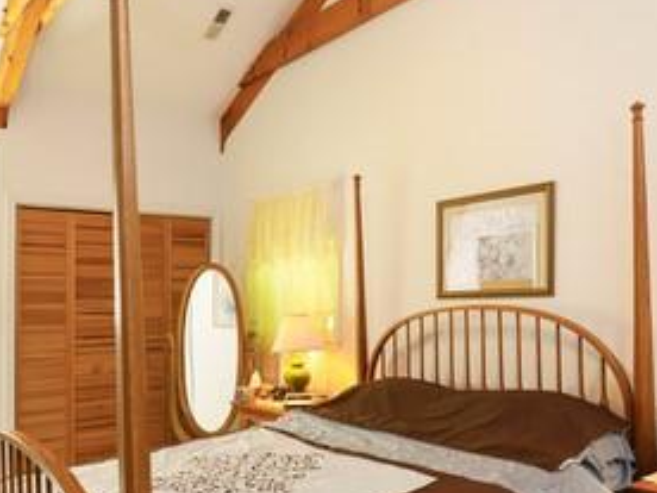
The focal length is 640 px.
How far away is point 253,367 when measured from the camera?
4780 mm

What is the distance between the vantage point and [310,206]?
14.2 feet

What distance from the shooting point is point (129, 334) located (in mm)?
1130

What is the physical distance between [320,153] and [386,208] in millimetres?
745

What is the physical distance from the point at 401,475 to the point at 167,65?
11.3ft

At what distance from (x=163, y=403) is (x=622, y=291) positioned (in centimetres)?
336

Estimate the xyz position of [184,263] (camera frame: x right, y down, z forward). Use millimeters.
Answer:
(-1212, 139, 5151)

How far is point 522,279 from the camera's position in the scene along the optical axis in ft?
10.5

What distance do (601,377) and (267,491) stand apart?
1.58 meters

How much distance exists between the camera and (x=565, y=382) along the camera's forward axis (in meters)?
3.02

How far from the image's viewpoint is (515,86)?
3.28 m

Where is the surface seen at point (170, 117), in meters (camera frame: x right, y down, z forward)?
(-1.31, -1.04, 5.06)

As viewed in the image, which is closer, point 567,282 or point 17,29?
point 567,282

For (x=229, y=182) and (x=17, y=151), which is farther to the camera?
(x=229, y=182)

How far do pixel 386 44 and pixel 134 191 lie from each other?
10.0 ft

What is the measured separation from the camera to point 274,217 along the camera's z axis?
182 inches

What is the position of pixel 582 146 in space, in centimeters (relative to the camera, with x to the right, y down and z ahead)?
(111, -45, 303)

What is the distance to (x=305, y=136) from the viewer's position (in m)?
4.51

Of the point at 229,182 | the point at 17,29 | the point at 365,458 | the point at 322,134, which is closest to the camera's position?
the point at 365,458

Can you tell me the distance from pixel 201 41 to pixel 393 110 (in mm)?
1609

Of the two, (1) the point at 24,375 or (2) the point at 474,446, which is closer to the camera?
(2) the point at 474,446

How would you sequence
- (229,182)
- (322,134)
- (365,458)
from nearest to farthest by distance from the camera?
1. (365,458)
2. (322,134)
3. (229,182)

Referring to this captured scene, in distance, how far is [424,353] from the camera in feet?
11.9
